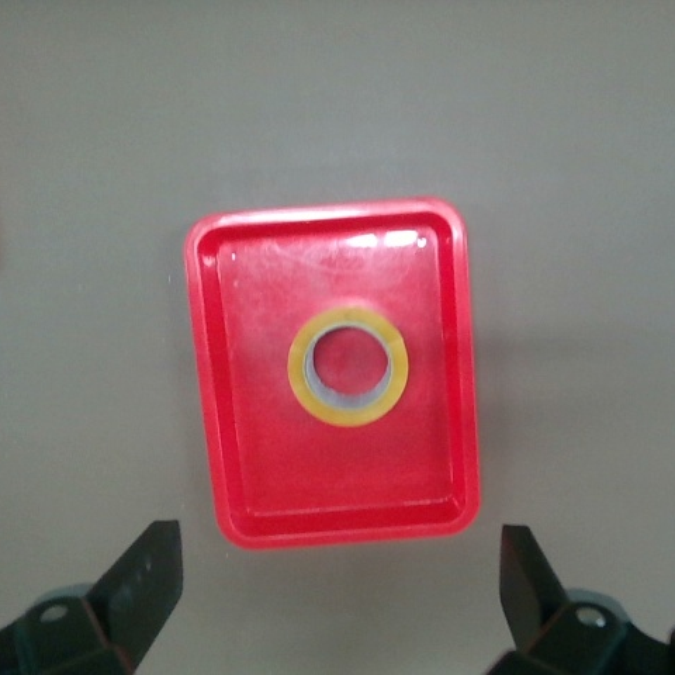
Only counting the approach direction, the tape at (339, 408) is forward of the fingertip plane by 346 millimeters.
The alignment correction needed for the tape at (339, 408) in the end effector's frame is 26 millimeters left and 45 millimeters down.
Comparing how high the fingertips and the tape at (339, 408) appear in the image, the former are lower.
